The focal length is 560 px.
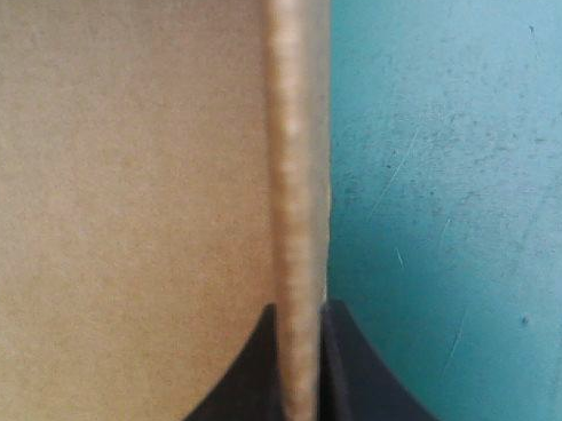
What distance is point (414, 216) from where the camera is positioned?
0.34 meters

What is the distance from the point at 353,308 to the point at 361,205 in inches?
2.50

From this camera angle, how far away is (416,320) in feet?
1.08

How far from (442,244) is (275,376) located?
262mm

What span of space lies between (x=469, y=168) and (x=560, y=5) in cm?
11.3

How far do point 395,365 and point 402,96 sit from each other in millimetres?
165

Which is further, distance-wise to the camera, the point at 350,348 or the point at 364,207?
the point at 364,207

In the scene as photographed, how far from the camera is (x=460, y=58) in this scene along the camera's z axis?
0.35 meters

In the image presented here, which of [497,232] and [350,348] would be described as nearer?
[350,348]

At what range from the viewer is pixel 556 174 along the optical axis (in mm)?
319

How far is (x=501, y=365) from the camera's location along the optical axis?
12.26 inches

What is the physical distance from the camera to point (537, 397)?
0.30m

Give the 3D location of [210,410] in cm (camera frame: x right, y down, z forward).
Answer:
(-1.0, 2.8, 8.0)

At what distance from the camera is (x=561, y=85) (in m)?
0.33

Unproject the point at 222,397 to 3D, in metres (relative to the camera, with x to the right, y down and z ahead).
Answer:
(-0.008, 0.027, 0.083)

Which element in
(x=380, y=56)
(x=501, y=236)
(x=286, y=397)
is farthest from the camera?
(x=380, y=56)

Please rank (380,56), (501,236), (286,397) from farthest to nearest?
(380,56) → (501,236) → (286,397)

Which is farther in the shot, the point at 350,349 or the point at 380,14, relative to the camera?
the point at 380,14

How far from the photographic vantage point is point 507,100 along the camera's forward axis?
1.099 ft

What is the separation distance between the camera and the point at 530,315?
0.31 metres

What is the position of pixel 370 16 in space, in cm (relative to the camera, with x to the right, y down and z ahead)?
(5.9, -12.9, 37.3)

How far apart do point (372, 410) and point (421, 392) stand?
0.26 m

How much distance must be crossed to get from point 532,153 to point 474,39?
8.1 cm
